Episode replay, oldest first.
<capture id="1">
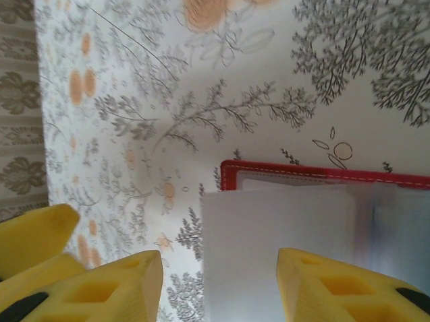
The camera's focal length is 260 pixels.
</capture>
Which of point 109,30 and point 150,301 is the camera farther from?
Point 109,30
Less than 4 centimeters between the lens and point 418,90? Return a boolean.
False
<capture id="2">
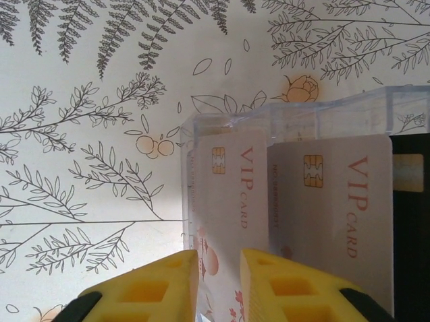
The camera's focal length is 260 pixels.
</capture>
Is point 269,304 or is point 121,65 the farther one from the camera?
Point 121,65
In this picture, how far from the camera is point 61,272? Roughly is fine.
13 centimeters
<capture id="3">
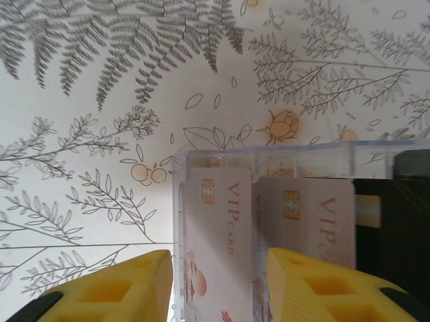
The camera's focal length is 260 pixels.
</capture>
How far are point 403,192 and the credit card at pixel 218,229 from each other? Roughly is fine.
7 centimeters
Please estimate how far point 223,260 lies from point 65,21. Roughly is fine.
15 centimeters
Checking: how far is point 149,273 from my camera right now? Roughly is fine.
7 centimeters
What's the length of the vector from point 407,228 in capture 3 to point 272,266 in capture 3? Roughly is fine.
4 centimeters
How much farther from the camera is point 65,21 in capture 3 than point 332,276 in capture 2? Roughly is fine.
7 centimeters
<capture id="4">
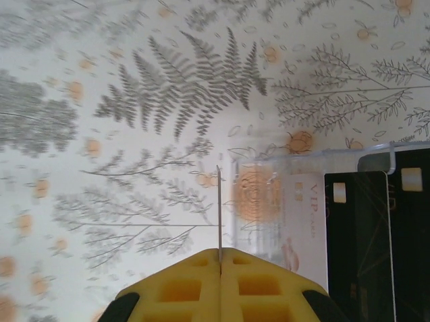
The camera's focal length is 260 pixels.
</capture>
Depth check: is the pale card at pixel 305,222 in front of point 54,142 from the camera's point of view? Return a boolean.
True
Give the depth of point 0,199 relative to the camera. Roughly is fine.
25 centimeters
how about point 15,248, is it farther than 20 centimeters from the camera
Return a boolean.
True
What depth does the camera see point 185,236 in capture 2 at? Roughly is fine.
14 centimeters
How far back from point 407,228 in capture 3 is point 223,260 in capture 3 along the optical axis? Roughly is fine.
3 centimeters
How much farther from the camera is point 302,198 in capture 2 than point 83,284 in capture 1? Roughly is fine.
3 centimeters
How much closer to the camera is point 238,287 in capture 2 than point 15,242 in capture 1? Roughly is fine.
6 centimeters
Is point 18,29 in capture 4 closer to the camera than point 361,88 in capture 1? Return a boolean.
False
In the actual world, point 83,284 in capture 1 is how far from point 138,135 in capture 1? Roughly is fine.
16 centimeters
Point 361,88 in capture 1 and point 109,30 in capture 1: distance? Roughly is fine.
22 centimeters
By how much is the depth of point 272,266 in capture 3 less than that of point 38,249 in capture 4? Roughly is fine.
15 centimeters
